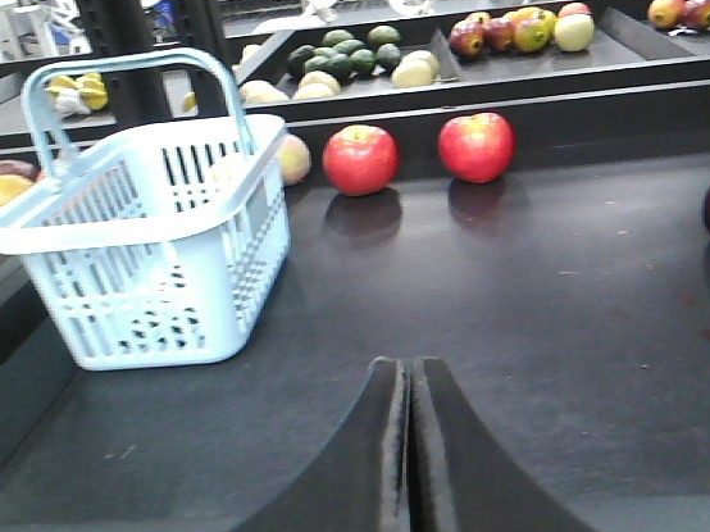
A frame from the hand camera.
Compared to 20 cm, is the apple at (x=477, y=142) wider? Return a boolean. False
Nearer to camera: the basket at (x=149, y=239), or the handle at (x=41, y=119)? The basket
Where along the depth axis is the apple at (x=477, y=142), counting from the camera? Measure in cm. Roughly 81.5 cm
